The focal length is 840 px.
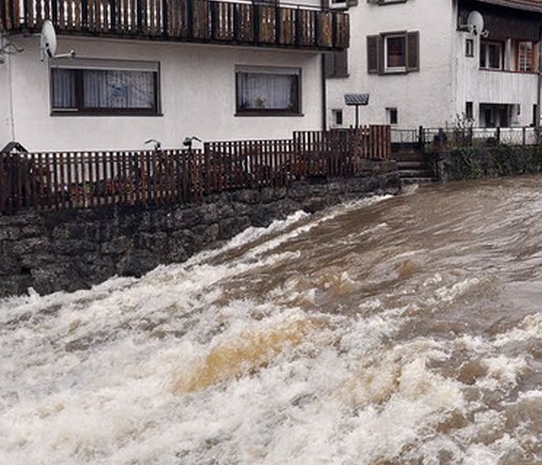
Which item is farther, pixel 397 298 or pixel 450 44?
pixel 450 44

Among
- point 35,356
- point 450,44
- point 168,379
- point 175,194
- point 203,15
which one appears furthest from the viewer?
point 450,44

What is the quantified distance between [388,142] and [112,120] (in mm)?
6902

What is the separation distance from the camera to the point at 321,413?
839 centimetres

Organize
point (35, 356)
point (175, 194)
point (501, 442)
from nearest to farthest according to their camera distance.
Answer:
point (501, 442) < point (35, 356) < point (175, 194)

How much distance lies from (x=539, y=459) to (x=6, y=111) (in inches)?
567

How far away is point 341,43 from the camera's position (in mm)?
22758

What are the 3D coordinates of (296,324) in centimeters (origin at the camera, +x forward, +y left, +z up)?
(1060, -32, -115)

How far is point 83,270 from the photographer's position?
15280mm

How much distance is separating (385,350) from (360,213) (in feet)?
30.0

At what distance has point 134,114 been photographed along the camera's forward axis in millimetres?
19955

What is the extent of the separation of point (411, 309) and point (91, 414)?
423cm

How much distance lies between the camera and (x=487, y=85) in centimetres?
3157

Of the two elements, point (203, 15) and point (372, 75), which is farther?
point (372, 75)

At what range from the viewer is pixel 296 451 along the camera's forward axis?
770 centimetres

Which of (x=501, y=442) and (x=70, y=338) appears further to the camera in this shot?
(x=70, y=338)

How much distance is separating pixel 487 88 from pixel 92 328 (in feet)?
74.4

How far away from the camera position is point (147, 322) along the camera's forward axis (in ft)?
41.2

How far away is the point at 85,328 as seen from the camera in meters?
12.9

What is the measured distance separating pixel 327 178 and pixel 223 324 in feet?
28.9

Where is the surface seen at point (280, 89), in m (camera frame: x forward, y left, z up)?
(23.02, -0.25, 3.88)

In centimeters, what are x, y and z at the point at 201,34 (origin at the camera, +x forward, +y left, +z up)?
(1985, 163, 467)

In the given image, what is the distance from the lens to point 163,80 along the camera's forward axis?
67.1 feet
